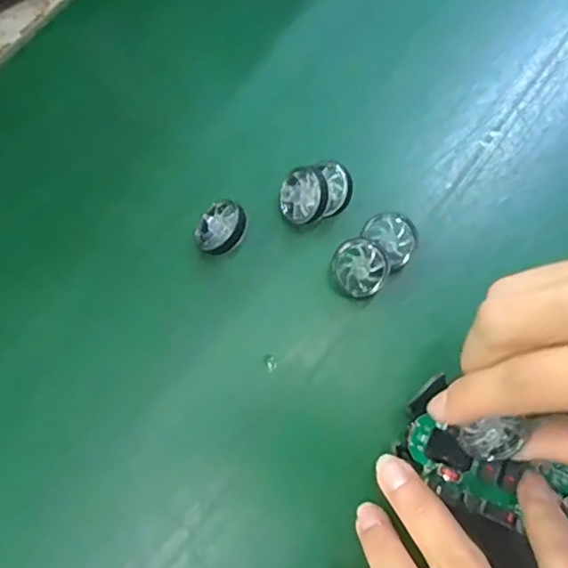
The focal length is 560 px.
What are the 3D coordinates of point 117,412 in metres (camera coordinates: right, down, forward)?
(-0.153, 0.118, 0.514)

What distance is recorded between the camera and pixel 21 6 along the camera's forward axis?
11.86 inches

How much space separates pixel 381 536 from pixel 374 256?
0.384 feet

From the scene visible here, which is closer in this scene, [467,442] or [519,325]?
[519,325]

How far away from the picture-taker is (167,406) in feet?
1.728

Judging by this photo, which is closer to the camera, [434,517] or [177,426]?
[434,517]

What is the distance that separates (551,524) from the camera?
8.28 inches

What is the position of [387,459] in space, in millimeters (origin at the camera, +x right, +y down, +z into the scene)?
(42, 71, 228)

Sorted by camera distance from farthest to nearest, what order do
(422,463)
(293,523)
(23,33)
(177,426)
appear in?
(293,523) → (177,426) → (23,33) → (422,463)

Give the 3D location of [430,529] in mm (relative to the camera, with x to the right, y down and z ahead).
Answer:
(53, 88, 202)

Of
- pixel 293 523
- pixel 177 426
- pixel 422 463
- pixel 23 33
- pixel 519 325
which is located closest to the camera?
pixel 519 325

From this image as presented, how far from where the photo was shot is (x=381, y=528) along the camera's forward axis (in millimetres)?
217

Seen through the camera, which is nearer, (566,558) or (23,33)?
(566,558)

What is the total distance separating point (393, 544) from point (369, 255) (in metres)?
0.120

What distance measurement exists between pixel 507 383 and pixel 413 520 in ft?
0.222

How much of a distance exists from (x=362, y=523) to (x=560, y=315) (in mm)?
113

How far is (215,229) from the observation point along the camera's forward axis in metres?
0.256

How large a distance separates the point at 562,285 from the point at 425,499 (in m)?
0.095

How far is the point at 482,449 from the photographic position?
210mm

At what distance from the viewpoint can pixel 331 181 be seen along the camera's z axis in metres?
0.263

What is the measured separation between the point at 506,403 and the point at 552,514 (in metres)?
0.068

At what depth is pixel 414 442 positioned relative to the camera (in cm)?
24.0

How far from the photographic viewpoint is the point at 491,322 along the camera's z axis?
0.597ft
